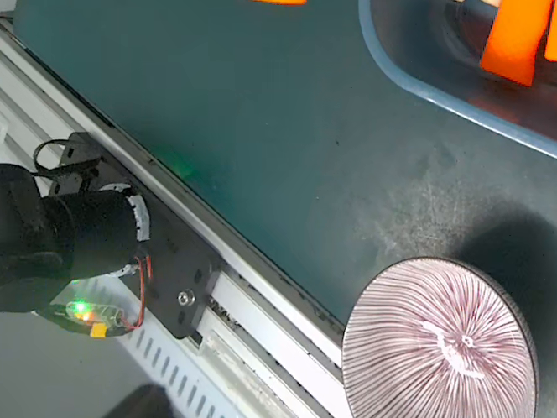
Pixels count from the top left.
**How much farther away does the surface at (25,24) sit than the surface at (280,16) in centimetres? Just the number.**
19.8

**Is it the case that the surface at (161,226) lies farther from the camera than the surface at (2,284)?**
yes

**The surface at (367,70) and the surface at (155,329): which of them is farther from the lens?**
surface at (155,329)

